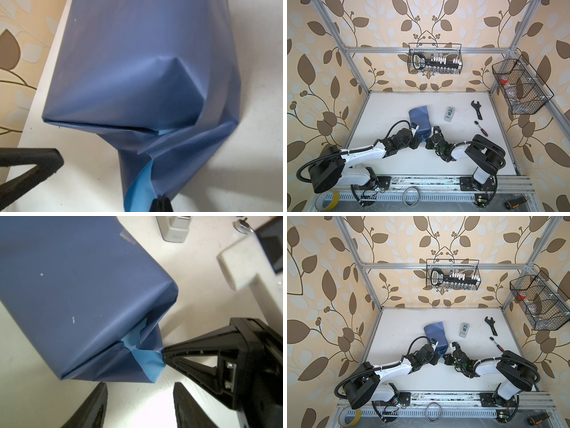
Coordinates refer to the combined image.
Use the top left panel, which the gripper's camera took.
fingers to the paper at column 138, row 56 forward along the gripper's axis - 0.6 cm
